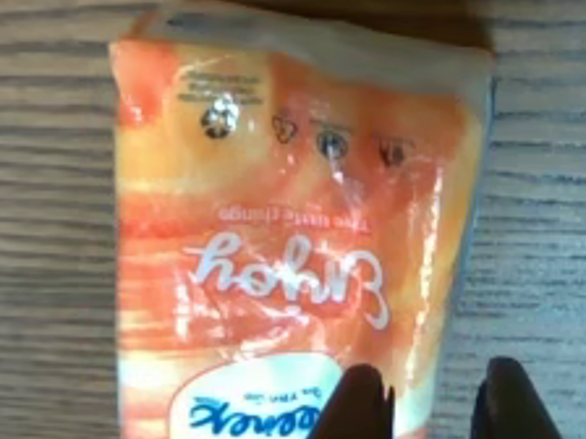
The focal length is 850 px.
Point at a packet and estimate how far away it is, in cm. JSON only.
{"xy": [299, 121], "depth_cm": 11.4}
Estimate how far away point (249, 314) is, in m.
0.123
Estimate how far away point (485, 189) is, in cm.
14.1
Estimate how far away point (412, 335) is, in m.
0.122
